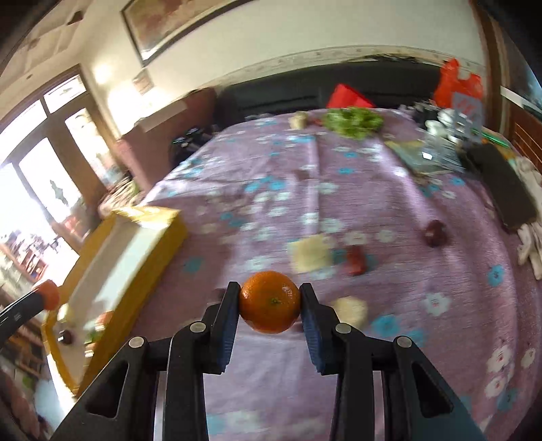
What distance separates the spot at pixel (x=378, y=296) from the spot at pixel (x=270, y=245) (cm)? 12.5 centimeters
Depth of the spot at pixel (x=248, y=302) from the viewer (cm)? 10.1 centimeters
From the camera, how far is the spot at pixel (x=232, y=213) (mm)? 291 millimeters
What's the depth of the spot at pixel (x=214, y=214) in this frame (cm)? 30.5 centimeters
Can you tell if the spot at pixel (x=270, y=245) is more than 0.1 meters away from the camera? Yes
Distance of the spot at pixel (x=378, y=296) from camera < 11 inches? Yes
